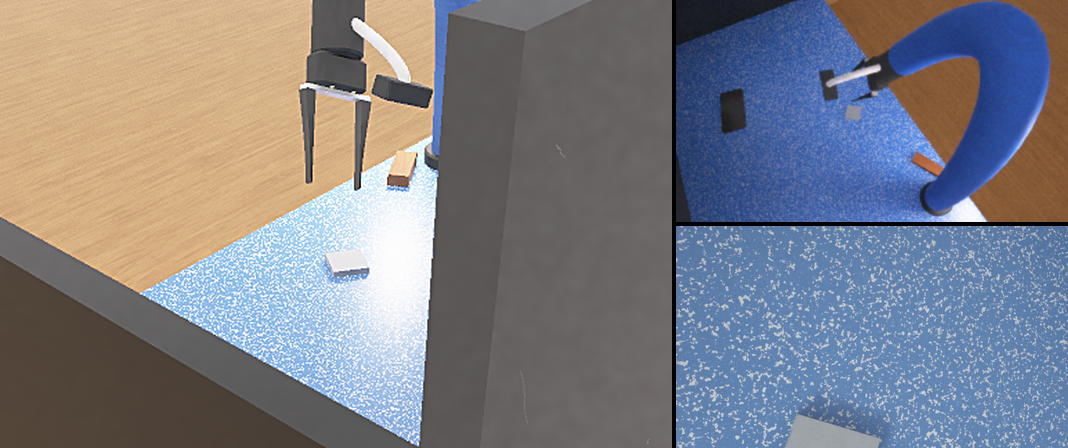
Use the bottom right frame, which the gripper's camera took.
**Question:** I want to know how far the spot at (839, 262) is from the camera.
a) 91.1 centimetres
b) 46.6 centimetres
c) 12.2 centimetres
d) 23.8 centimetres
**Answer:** d

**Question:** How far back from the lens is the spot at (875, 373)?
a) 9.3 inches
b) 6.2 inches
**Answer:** a

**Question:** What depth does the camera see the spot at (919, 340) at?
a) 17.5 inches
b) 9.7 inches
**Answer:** b

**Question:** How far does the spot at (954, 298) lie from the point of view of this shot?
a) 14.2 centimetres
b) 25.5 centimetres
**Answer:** b

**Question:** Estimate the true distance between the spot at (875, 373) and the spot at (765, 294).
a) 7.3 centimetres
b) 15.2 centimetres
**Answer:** a

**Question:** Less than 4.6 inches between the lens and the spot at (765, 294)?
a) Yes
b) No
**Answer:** b

